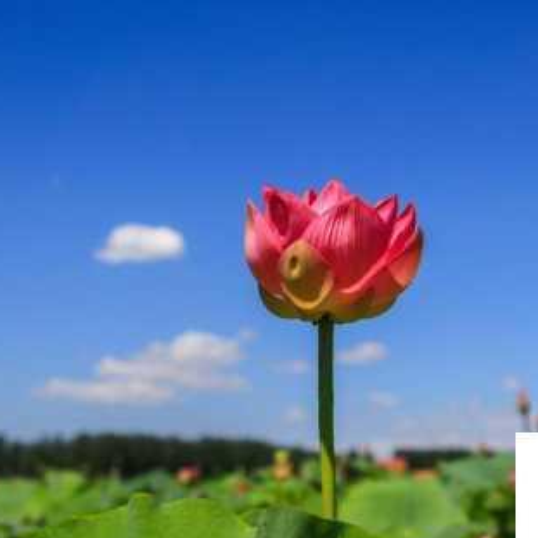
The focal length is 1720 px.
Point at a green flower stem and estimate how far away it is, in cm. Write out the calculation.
Location: (327, 417)
Edge pixels: (324, 317), (329, 518)
Span in pixels = sqrt((329 - 324)^2 + (518 - 317)^2) = 201 px
Actual span ≈ 18.0 cm
Distance from the camera = focal length * actual span / span in pixels = 1720 * 18.0 / 201 = 154.0 cm
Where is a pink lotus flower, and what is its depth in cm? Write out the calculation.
Location: (331, 253)
Edge pixels: (244, 249), (419, 256)
Span in pixels = sqrt((419 - 244)^2 + (256 - 249)^2) = 175 px
Actual span ≈ 16.3 cm
Distance from the camera = focal length * actual span / span in pixels = 1720 * 16.3 / 175 = 160.2 cm
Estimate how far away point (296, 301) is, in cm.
160.3
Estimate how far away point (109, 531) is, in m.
1.400
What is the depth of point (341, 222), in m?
1.592
